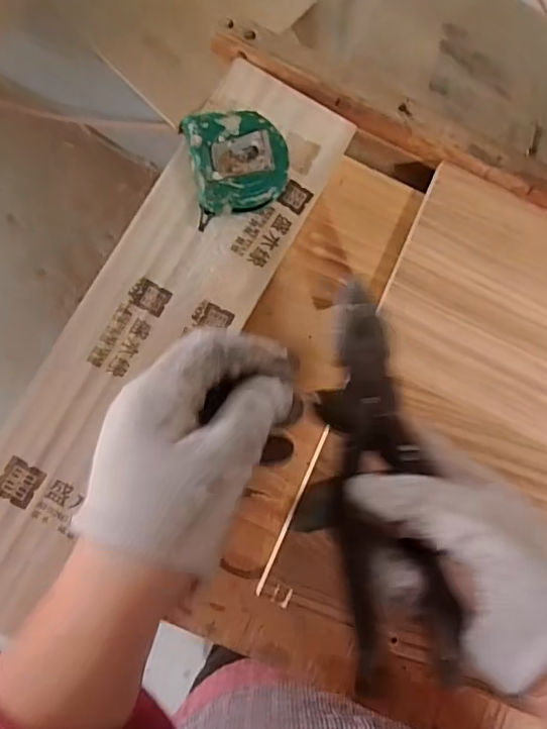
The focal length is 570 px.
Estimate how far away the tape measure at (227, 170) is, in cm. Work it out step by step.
Opposite edges: (228, 111), (249, 211)
Actual size across the view ≈ 6.1 cm
Size in the image = √((249 − 228)² + (211 − 111)²) = 102 px
Depth = focal length × actual size / size in the image = 570 × 6.1 / 102 = 34.1 cm
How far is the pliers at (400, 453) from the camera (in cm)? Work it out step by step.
Opposite edges: (359, 281), (444, 684)
Actual size across the view ≈ 19.4 cm
Size in the image = √((444 − 359)² + (684 − 281)²) = 412 px
Depth = focal length × actual size / size in the image = 570 × 19.4 / 412 = 26.8 cm
